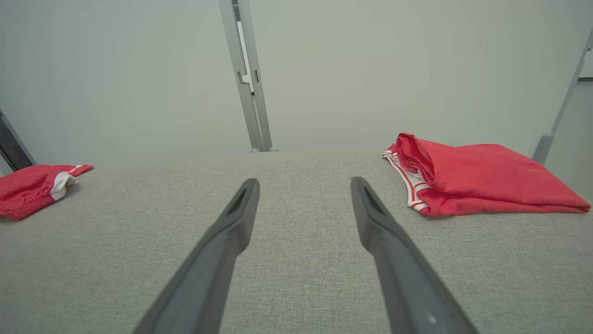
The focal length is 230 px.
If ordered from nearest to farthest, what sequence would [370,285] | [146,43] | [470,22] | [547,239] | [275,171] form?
[370,285] → [547,239] → [275,171] → [470,22] → [146,43]

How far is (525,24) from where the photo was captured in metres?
0.592

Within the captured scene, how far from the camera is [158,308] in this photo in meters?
0.053

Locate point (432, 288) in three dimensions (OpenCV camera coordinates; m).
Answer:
(0.035, 0.032, 0.058)

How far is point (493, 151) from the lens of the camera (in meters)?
0.350

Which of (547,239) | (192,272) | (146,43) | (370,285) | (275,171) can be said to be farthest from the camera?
(146,43)

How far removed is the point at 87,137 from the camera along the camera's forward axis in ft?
2.853

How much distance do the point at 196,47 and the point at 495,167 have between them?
783 millimetres

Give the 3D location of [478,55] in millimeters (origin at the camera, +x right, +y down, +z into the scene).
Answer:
(526, -314, 639)

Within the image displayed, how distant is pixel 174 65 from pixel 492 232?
862 mm

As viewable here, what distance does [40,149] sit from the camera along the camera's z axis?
0.912m

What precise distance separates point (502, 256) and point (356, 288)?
151 millimetres

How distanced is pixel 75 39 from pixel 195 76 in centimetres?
41.1

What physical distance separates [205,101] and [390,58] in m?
0.599

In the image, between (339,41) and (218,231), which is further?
(339,41)

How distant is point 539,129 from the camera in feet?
2.366

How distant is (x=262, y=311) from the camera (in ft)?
0.645

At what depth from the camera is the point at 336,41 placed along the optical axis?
2.138ft

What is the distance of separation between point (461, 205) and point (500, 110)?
665 mm

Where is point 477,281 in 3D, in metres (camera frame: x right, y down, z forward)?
(0.163, 0.105, 0.199)

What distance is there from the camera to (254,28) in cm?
65.5

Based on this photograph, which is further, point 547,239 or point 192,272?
point 547,239

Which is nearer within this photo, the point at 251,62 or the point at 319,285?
the point at 319,285
